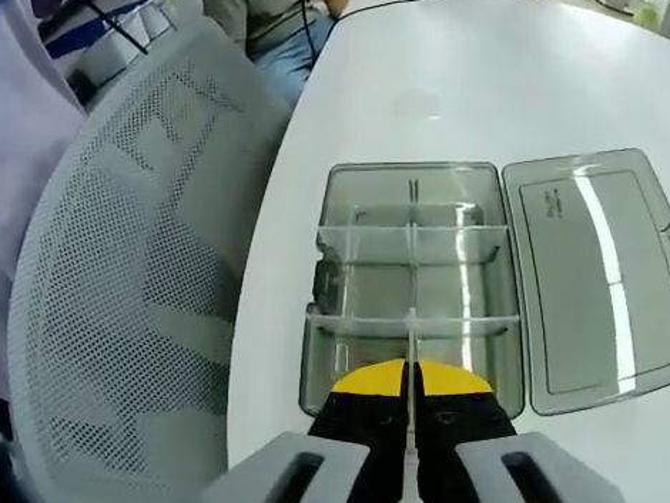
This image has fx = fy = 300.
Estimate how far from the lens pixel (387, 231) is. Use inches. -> Somewhere near 6.8 in.
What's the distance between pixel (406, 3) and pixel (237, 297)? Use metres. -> I get 0.598 m.
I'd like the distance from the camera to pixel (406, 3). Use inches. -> Roughly 17.1 in.
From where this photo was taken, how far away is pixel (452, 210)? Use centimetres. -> Estimated at 21.5 cm.
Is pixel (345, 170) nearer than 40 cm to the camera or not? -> Yes
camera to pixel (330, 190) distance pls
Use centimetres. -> That's 20.0 cm.
